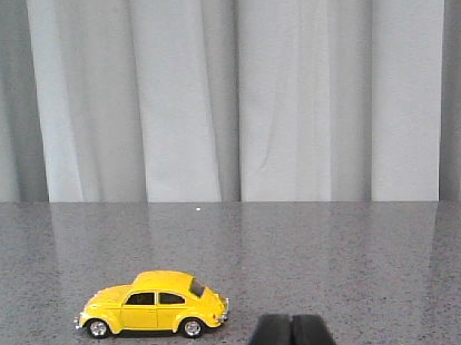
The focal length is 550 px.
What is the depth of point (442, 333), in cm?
41.5
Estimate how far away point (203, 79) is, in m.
0.72
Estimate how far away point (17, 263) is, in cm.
54.6
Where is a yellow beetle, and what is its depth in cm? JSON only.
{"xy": [164, 298], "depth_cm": 40.4}
